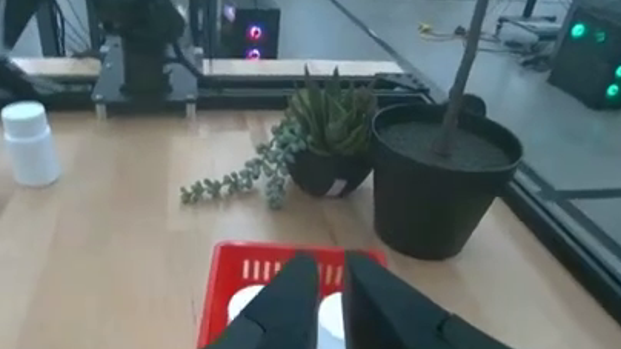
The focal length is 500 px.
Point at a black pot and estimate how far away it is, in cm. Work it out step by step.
Location: (434, 200)
Edges: (374, 182), (508, 182)
Size in pixels = 508 - 374 = 134 px
Physical size ≈ 10.1 cm
Depth = focal length * physical size / size in pixels = 500 * 10.1 / 134 = 37.7 cm
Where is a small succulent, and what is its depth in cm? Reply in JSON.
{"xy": [325, 123], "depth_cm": 43.9}
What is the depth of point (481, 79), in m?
3.373
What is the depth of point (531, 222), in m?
0.469
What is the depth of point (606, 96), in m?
3.052
